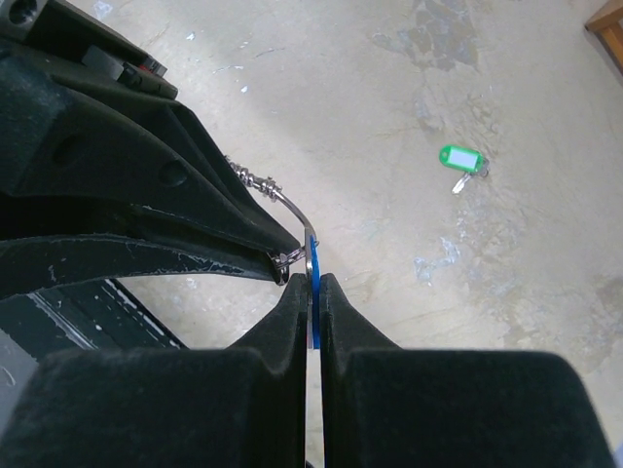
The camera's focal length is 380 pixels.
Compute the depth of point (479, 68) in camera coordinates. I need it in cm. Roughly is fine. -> The depth is 41 cm.
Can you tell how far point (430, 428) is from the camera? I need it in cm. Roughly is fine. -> Roughly 3 cm from the viewpoint.
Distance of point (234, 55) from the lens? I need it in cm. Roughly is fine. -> Roughly 38 cm from the viewpoint.
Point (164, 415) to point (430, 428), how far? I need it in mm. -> They're about 22 mm apart.
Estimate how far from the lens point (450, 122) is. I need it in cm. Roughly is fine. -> Roughly 41 cm.
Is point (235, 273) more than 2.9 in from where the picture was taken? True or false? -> True
